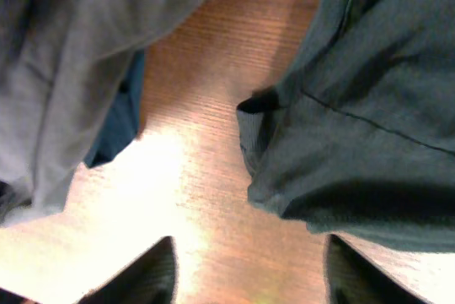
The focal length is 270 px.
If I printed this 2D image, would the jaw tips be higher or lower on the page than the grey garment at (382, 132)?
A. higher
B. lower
B.

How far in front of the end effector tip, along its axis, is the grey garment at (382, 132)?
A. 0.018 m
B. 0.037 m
B.

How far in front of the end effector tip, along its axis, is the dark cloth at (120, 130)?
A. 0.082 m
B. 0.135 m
A.

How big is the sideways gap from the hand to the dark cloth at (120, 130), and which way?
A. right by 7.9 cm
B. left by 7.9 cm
B.

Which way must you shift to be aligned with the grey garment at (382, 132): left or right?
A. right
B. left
A.

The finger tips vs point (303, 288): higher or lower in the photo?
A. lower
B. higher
B.

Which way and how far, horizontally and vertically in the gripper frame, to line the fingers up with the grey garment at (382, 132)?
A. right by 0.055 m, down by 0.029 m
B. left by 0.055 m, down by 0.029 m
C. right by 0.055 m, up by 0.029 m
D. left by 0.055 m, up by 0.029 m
C.

